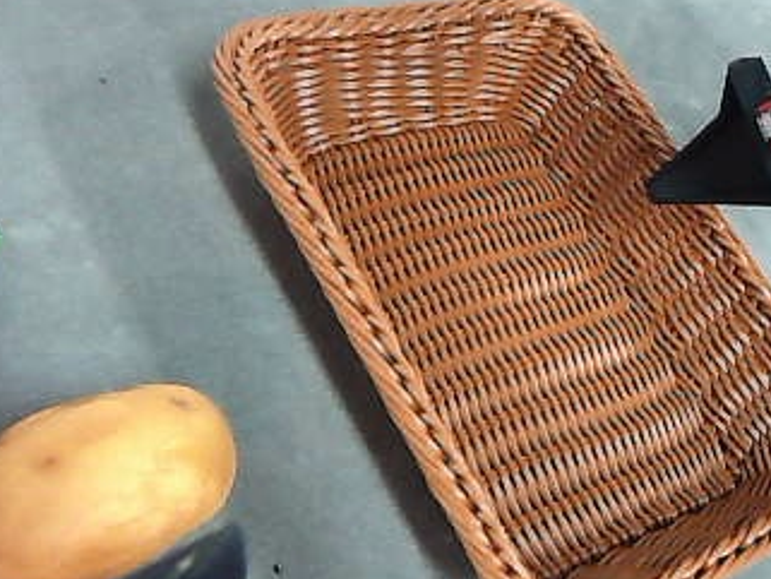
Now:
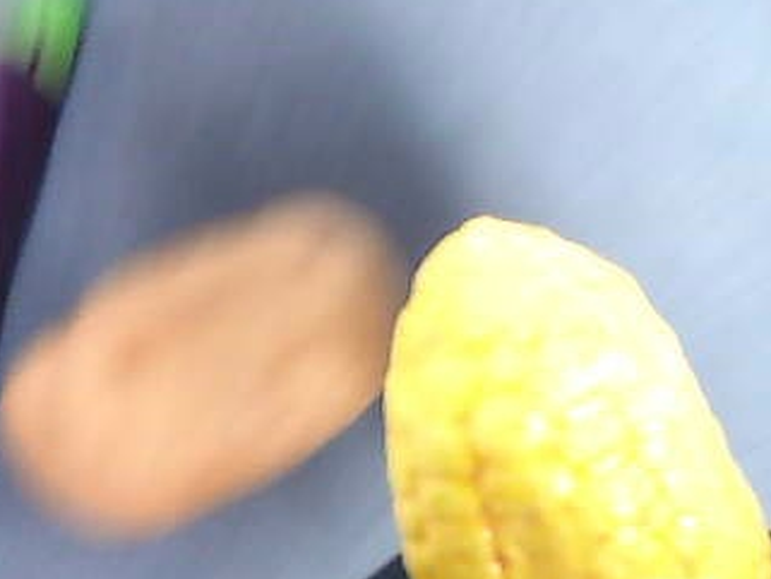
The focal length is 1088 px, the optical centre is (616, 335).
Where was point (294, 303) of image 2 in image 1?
[169, 430]
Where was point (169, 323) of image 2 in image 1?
[79, 437]
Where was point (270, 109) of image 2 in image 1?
[128, 323]
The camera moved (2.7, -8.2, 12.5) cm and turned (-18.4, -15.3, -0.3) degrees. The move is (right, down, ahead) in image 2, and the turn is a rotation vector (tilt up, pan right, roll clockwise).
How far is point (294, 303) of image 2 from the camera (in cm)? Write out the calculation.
In image 1: (169, 430)
Lens distortion: small
Corrected for the turn = (169, 430) rotated by (18.4, 15.3, 0.3) degrees = (478, 78)
Disparity in y = 78 - 303 = -225 px
Pixels from centre = 78 - 335 = -257 px
Depth = (focal length · move down - pixels from centre · move ahead) / disparity = (1088 · (-8.2) - (-257) · 12.5) / (-225) = (-8921.6 - (-3212.5)) / (-225) = -5709.1 / (-225) = 25.4 cm
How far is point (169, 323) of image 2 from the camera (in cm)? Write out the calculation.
In image 1: (79, 437)
Lens distortion: small
Corrected for the turn = (79, 437) rotated by (18.4, 15.3, 0.3) degrees = (400, 86)
Disparity in y = 86 - 323 = -237 px
Pixels from centre = 86 - 335 = -249 px
Depth = (focal length · move down - pixels from centre · move ahead) / disparity = (1088 · (-8.2) - (-249) · 12.5) / (-237) = (-8921.6 - (-3112.5)) / (-237) = -5809.1 / (-237) = 24.5 cm
